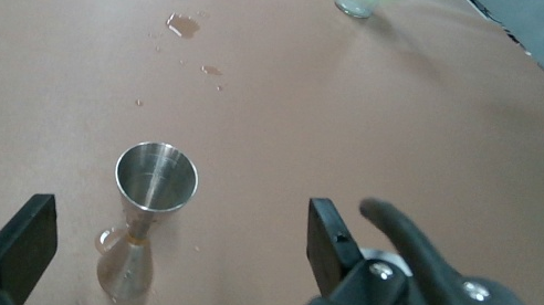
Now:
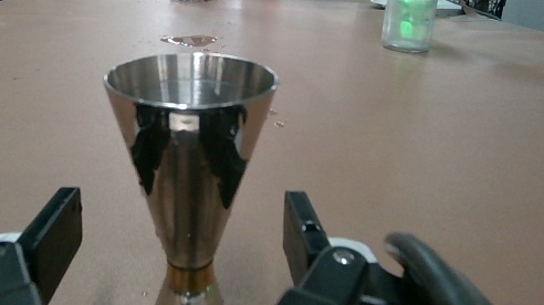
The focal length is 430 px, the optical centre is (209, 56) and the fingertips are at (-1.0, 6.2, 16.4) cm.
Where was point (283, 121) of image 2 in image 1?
[224, 83]
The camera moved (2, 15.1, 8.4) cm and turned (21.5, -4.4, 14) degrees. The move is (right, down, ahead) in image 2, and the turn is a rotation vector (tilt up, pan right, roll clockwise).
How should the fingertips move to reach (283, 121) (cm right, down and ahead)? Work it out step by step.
Match in image 1: (224, 83)
Lens distortion: small
Without the rotation = (224, 83) rotated by (-21.5, 4.4, -14) degrees = (288, 247)
Disparity in y = 247 - 121 = 126 px
Pixels from centre = 247 - 56 = 191 px
Depth = (focal length * move down - pixels from centre * move ahead) / disparity = (430 * 15.1 - 191 * 8.4) / 126 = (6493 - 1604.4) / 126 = 4888.6 / 126 = 38.8 cm
Right of the camera = (x - centre x) * depth / focal length = (283 - 209) * 38.8 / 430 = 6.7 cm
Down from the camera = (y - centre y) * depth / focal length = (121 - 56) * 38.8 / 430 = 5.9 cm
Offset = (right, down, depth) - fingertips = (6.7, 5.9, 38.8) - (-1.0, 6.2, 16.4) = (7.7, -0.3, 22.4) cm
If I closed now, would that point be between the fingertips? no
